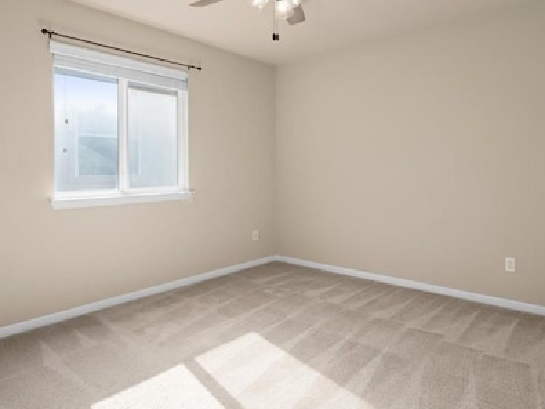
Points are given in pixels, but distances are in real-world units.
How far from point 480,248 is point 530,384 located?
4.87 feet

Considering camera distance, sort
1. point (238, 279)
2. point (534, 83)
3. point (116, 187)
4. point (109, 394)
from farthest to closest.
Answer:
point (238, 279)
point (116, 187)
point (534, 83)
point (109, 394)

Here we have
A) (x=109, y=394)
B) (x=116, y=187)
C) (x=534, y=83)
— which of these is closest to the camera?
(x=109, y=394)

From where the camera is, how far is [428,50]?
11.9 ft

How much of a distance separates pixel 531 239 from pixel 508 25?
5.85 ft

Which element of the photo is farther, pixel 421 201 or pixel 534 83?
pixel 421 201

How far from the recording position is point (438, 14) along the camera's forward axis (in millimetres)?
3291

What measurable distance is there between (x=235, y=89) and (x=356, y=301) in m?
2.65

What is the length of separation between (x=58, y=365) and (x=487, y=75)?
3.86 metres

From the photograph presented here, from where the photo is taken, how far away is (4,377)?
2.42 m

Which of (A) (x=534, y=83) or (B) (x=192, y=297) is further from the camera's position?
(B) (x=192, y=297)

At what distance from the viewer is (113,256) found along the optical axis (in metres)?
3.60

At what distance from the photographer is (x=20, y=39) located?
291 cm

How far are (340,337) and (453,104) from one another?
2278 mm

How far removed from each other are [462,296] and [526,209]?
95 centimetres

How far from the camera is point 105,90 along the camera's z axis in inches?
138

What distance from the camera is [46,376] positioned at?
7.97ft

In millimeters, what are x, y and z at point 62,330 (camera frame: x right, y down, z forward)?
(-1544, 922, 3081)

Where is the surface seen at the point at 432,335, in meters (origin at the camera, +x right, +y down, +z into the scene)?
(1.15, 0.92, 2.88)

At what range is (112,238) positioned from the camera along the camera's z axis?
3.58 meters

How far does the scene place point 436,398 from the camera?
2119 millimetres

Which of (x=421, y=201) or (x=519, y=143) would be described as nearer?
(x=519, y=143)

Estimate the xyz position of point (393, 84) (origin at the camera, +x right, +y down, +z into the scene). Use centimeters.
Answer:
(123, -121, 391)
